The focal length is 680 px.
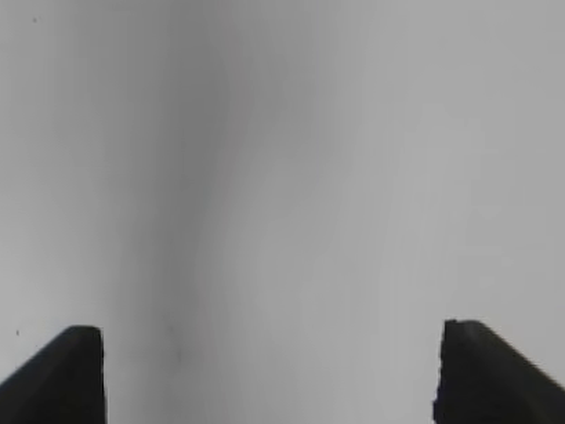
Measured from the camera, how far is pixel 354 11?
0.926 feet

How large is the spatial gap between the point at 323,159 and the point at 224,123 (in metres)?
0.045

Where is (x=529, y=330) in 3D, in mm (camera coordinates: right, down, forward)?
(118, 57, 324)

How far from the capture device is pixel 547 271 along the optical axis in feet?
1.058

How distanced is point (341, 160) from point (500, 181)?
7.7 centimetres

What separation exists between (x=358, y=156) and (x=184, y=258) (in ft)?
0.280

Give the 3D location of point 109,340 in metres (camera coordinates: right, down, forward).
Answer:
(-0.069, 0.052, 0.272)

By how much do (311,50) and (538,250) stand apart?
5.63 inches

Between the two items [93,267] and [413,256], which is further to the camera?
[413,256]

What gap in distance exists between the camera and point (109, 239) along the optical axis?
0.267 m

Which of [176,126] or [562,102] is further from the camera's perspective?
[562,102]

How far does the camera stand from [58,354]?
10.3 centimetres

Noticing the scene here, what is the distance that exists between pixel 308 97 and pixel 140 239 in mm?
90

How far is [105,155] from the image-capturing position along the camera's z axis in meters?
0.263

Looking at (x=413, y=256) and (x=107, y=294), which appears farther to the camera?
(x=413, y=256)

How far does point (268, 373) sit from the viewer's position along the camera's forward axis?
29.1 centimetres

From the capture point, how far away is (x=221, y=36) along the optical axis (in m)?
0.269

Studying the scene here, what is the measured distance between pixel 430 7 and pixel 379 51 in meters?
0.029

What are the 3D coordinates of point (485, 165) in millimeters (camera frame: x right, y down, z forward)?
(91, -21, 307)

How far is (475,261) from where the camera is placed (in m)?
0.312

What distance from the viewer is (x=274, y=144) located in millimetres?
280
